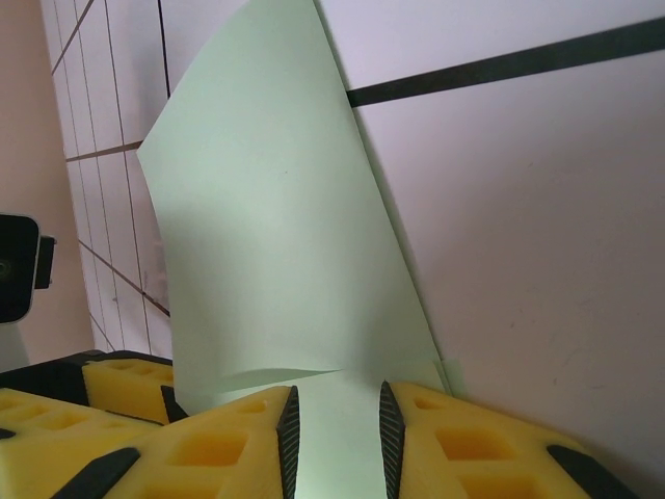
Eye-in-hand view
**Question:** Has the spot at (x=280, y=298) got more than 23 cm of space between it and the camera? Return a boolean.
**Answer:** false

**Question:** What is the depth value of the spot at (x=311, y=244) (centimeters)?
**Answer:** 11

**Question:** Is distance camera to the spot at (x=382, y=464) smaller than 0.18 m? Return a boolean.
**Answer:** true

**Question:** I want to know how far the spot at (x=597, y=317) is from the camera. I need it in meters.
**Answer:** 0.06

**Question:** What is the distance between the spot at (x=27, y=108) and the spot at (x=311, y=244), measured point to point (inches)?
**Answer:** 22

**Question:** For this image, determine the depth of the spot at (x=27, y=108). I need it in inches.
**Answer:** 20

